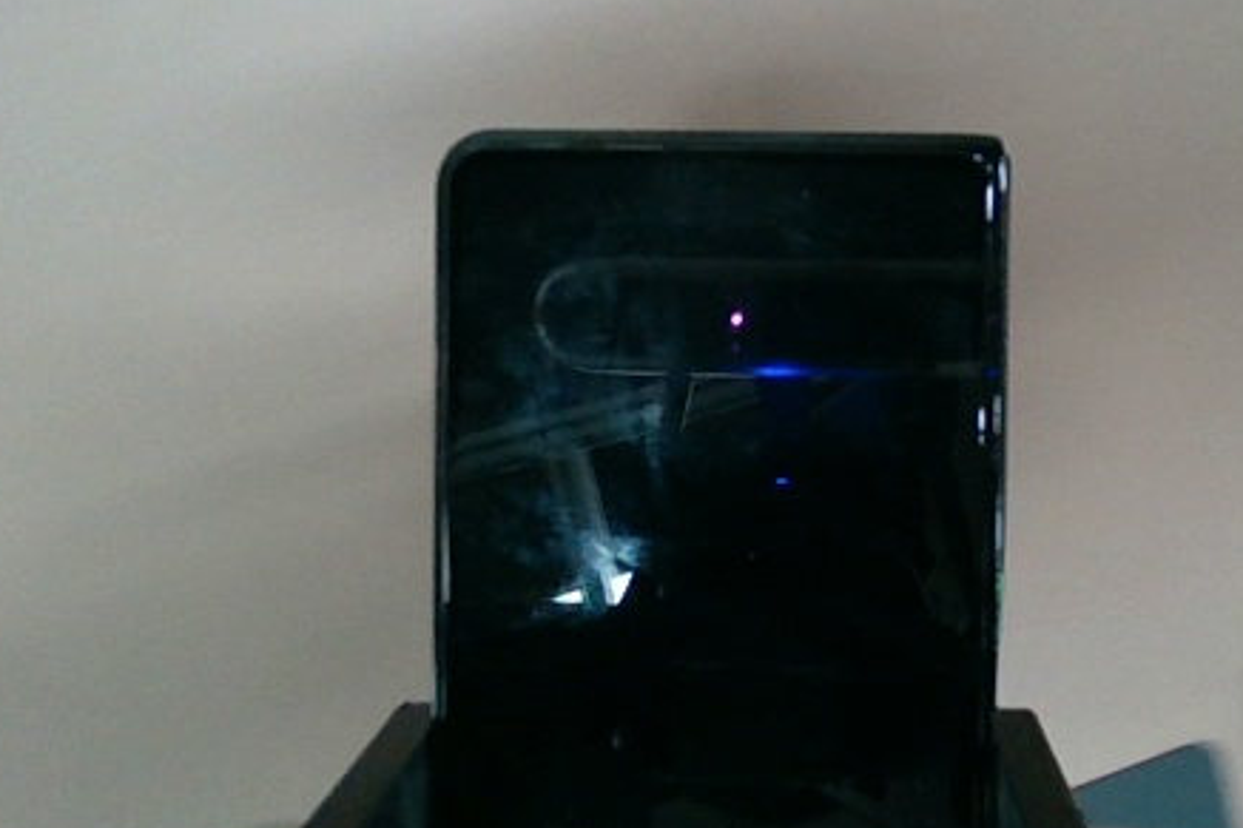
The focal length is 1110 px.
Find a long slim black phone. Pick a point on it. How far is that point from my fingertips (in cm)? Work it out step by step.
Where the fingertips would meet: at (716, 748), depth: about 16.4 cm
Long slim black phone: at (723, 439), depth: about 13.1 cm
Ahead = object depth - fingertip depth = 13.1 - 16.4 = -3.3 cm
Right of the fingertips: about 0.3 cm
Down from the fingertips: about -4.9 cm
Distance = sqrt(ahead^2 + right^2 + down^2) = sqrt((-3.3)^2 + 0.3^2 + (-4.9)^2) = 5.9 cm
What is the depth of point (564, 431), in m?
0.132
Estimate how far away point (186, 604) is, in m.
0.288
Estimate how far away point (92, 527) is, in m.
0.276
